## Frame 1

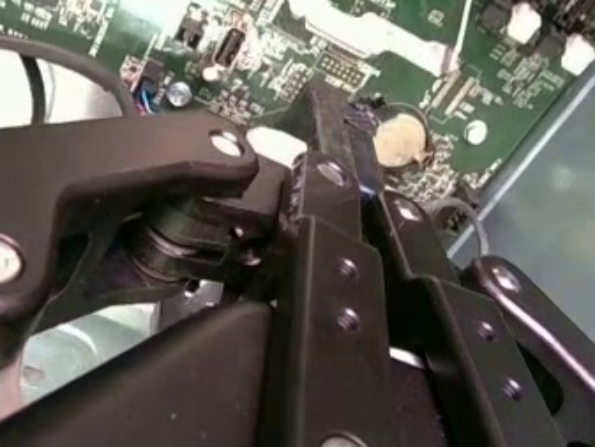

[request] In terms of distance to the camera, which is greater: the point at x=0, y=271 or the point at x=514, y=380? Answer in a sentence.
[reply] Given the point at x=0, y=271 and the point at x=514, y=380, the farther one from the lens is the point at x=514, y=380.
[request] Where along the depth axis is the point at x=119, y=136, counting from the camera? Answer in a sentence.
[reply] The point at x=119, y=136 sits 9.8cm from the camera.
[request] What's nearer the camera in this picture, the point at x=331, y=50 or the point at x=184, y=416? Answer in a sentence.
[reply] From the camera's viewpoint, the closer of the point at x=331, y=50 and the point at x=184, y=416 is the point at x=184, y=416.
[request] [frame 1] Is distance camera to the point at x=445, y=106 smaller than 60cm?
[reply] yes
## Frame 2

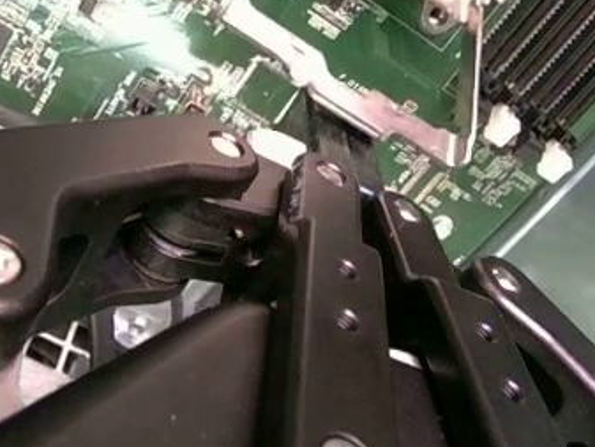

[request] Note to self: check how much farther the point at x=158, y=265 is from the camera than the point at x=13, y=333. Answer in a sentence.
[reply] The depth offset of the point at x=158, y=265 relative to the point at x=13, y=333 is 4.1cm.
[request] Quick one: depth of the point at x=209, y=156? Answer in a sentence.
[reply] The point at x=209, y=156 has a depth from the camera of 10.7cm.
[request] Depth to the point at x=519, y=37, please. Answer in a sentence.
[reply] Along the camera's viewing axis, the point at x=519, y=37 is 19.1cm out.
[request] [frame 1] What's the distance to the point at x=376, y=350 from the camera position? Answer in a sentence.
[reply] The point at x=376, y=350 lies at roughly 8.2cm from the camera.
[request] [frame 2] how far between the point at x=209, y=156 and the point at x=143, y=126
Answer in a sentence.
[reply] The point at x=209, y=156 and the point at x=143, y=126 are 1.1cm apart.
